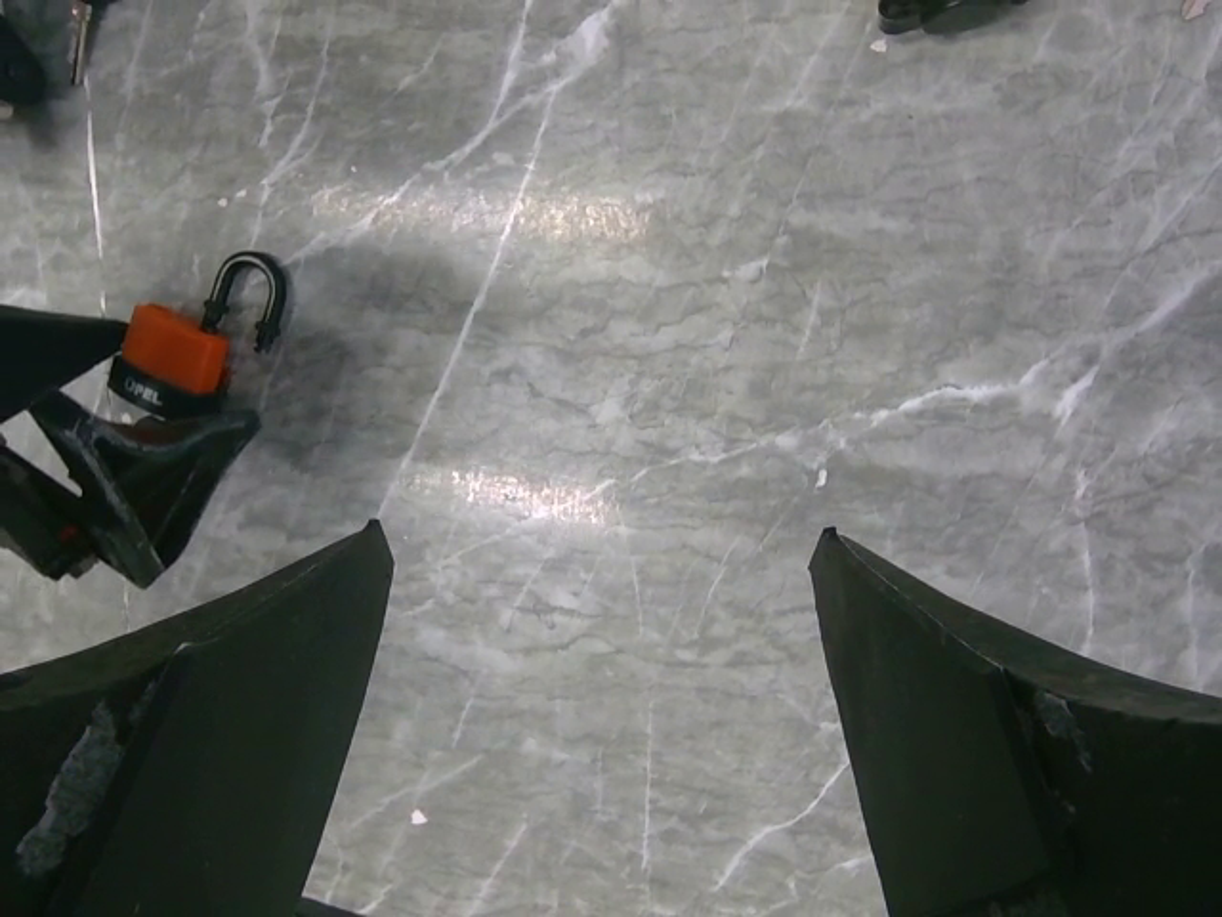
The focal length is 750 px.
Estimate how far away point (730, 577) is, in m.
0.308
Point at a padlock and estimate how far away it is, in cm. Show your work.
Pixel: (172, 367)
Edges: (139, 405), (264, 253)
Size in the image = sqrt((264 - 139)^2 + (405 - 253)^2) = 197 px
Actual size ≈ 9.0 cm
Distance = focal length * actual size / size in the image = 750 * 9.0 / 197 = 34.3 cm
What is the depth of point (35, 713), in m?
0.062
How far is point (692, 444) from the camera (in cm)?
29.9
